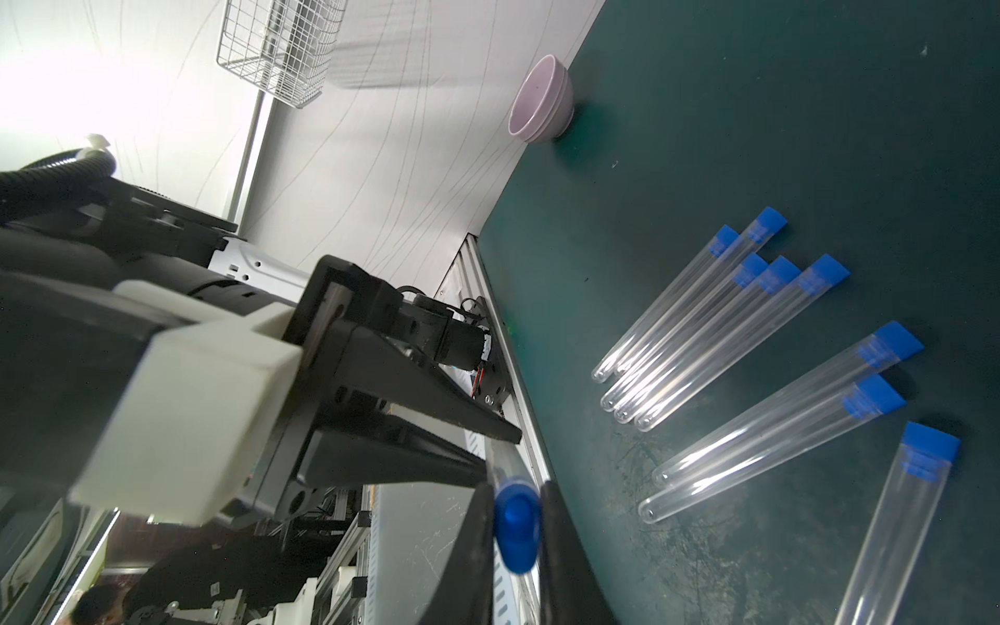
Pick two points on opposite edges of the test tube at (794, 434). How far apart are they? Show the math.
Real size ≈ 15.7 cm
Endpoints: (638, 508), (892, 388)
Size in pixels = √((892 − 638)² + (508 − 388)²) = 281 px
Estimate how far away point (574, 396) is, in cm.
34.1
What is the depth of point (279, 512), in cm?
13.5
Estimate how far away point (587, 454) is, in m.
0.306
